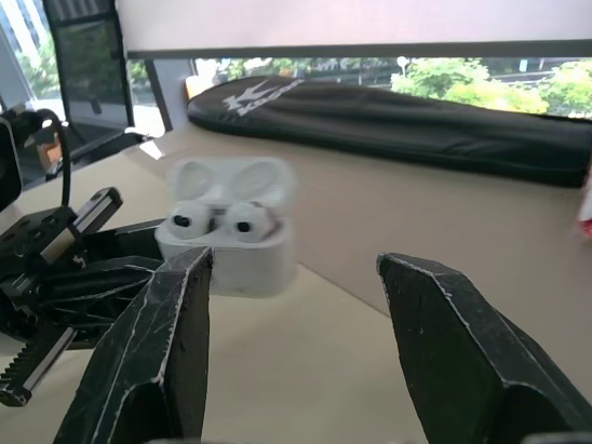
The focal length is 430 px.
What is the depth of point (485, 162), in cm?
39.7
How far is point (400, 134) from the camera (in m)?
0.470
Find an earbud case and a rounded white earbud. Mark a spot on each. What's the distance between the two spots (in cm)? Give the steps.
Earbud case: at (254, 270), depth: about 15.4 cm
Rounded white earbud: at (189, 222), depth: about 16.0 cm
Difference in the image plane: about 3.0 cm
Depth difference = 16.0 - 15.4 = 0.6 cm
Total distance = sqrt(difference in the image plane^2 + depth difference^2) = sqrt(3.0^2 + 0.6^2) = 3.1 cm
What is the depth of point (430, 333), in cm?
7.7
